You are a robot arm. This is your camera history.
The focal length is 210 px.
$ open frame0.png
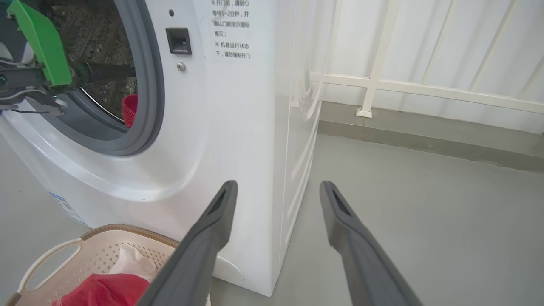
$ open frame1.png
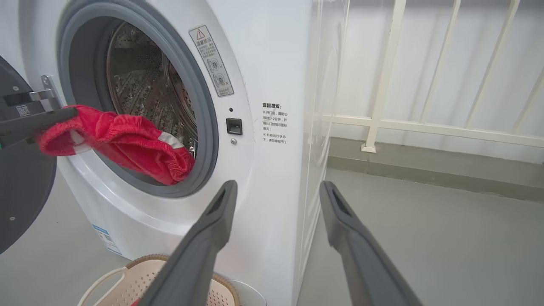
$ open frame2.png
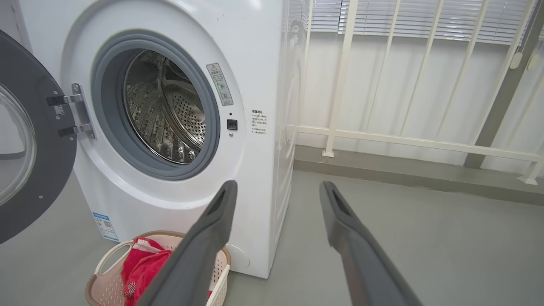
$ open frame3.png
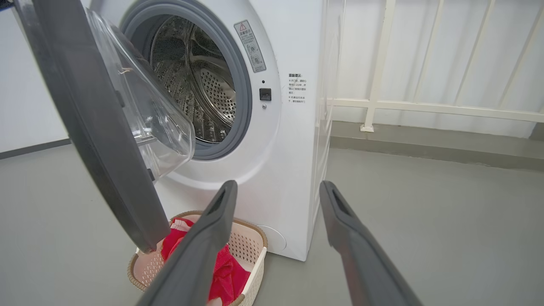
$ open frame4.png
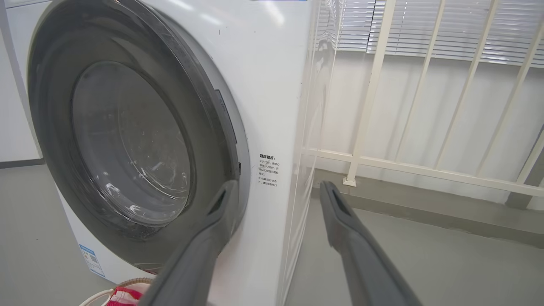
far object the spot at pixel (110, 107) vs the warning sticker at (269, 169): spot at pixel (110, 107)
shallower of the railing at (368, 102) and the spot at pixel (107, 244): spot at pixel (107, 244)
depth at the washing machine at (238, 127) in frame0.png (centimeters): 18.9
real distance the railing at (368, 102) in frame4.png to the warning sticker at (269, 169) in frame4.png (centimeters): 83.3
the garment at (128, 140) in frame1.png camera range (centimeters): 26.6
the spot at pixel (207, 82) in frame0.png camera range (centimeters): 17.3
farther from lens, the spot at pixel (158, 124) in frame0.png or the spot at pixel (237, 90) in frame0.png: spot at pixel (158, 124) in frame0.png
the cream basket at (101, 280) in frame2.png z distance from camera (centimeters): 45.7
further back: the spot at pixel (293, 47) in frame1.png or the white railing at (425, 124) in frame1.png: white railing at (425, 124) in frame1.png
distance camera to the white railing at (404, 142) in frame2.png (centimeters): 116.0
